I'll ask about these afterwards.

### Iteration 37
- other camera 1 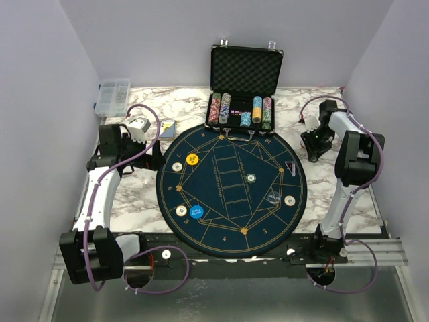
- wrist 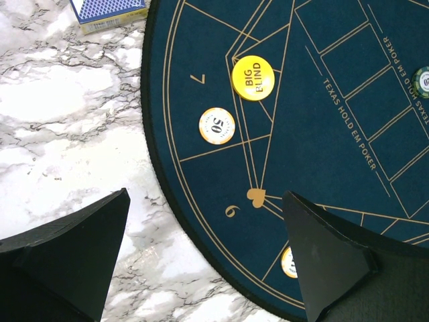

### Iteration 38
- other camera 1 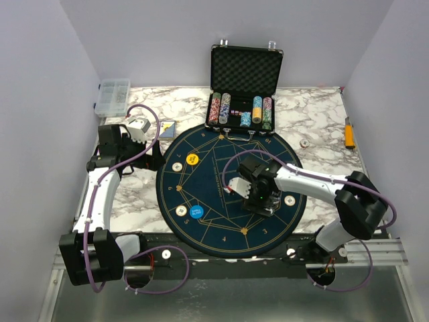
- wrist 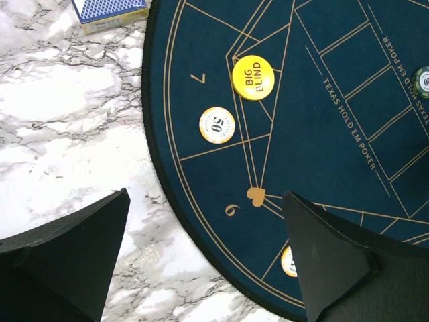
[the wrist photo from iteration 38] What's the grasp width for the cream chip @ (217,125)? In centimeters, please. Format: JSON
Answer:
{"estimate_cm": 4.0}
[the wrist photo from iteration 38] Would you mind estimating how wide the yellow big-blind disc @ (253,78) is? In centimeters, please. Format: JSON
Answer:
{"estimate_cm": 5.0}
